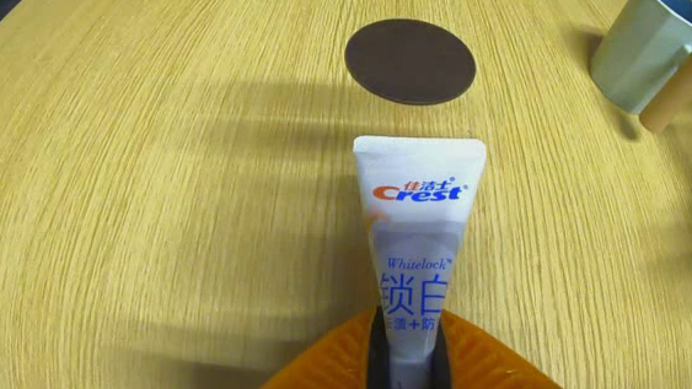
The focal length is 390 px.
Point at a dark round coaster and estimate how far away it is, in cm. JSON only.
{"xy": [409, 59], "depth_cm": 28.9}
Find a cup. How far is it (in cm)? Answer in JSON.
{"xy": [666, 25], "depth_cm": 22.4}
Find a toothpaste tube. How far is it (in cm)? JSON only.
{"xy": [420, 190], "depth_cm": 13.7}
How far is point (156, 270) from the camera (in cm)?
17.3
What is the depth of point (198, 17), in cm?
28.8
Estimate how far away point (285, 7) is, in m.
0.308
